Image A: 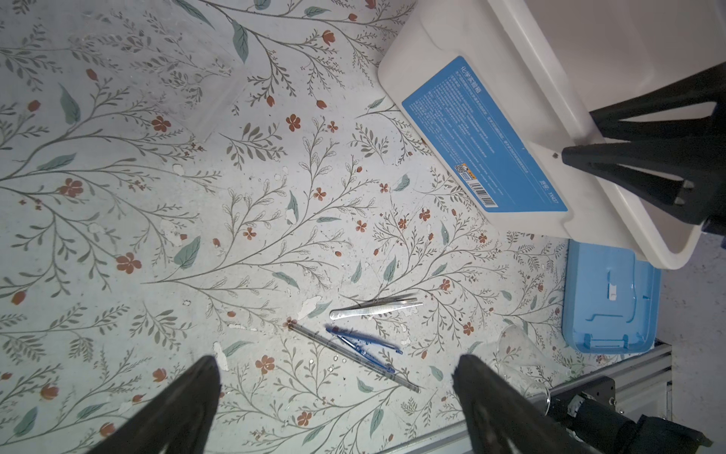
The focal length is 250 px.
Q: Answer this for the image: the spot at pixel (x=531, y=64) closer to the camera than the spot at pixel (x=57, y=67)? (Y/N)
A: Y
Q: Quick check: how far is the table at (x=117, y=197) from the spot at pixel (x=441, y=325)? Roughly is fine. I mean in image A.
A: The 3D distance between the table at (x=117, y=197) and the spot at pixel (x=441, y=325) comes to 39 centimeters.
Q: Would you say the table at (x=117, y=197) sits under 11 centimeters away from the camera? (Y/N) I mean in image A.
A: N
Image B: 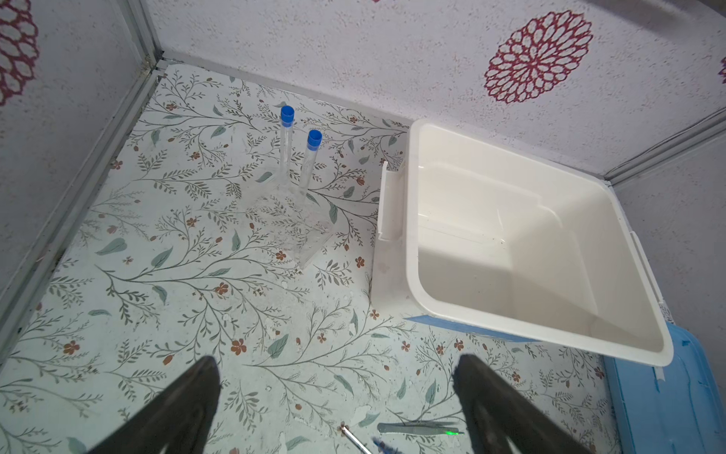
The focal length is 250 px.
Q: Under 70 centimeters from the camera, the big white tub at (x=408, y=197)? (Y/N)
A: Y
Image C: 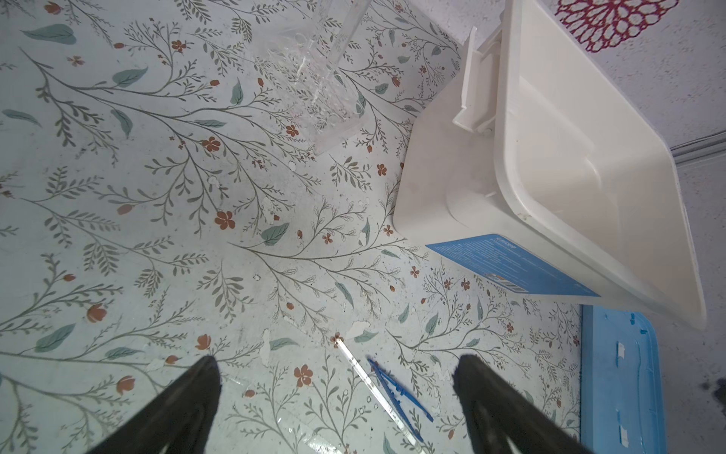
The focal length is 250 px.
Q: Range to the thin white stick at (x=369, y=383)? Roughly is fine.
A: The distance from the camera to the thin white stick at (x=369, y=383) comes out to 28 centimeters.
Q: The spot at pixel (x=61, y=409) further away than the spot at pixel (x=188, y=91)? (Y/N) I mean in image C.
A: N
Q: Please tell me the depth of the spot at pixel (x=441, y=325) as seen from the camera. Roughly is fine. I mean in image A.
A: Relative to the camera, the spot at pixel (x=441, y=325) sits at a depth of 35 centimeters.
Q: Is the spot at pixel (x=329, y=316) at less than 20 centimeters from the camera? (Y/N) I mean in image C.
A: N
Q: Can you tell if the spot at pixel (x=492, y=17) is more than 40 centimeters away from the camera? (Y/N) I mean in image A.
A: N
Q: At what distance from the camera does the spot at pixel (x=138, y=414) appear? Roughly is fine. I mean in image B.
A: The distance between the lens and the spot at pixel (x=138, y=414) is 6 centimeters.
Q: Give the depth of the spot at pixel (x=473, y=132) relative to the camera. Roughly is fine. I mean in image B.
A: In camera coordinates, the spot at pixel (x=473, y=132) has a depth of 65 centimeters.
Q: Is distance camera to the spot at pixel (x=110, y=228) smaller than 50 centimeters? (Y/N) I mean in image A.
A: Y
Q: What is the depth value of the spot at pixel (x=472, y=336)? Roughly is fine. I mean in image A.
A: The scene depth at the spot at pixel (x=472, y=336) is 37 centimeters.
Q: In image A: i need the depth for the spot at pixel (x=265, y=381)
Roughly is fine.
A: The spot at pixel (x=265, y=381) is at a depth of 28 centimeters.
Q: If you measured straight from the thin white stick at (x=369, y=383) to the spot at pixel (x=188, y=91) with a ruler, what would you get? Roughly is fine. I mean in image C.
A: In the real scene, the thin white stick at (x=369, y=383) and the spot at pixel (x=188, y=91) are separated by 35 centimeters, point to point.
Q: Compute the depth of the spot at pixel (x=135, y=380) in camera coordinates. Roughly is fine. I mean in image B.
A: Looking through the camera, the spot at pixel (x=135, y=380) is about 29 centimeters away.
